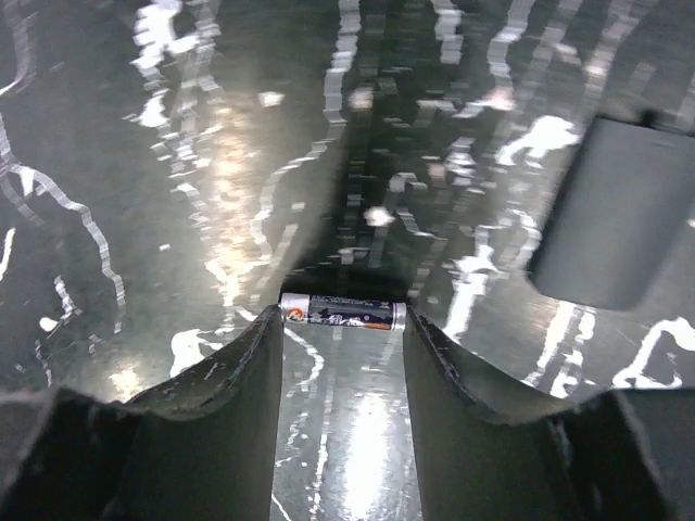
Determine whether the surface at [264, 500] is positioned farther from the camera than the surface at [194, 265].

No

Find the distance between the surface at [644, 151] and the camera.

122 mm

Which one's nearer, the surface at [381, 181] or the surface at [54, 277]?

The surface at [381, 181]

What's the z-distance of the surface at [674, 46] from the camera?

113 mm

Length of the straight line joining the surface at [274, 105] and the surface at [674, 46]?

111 mm

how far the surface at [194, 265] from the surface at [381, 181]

72 mm

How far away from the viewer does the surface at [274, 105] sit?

126 mm

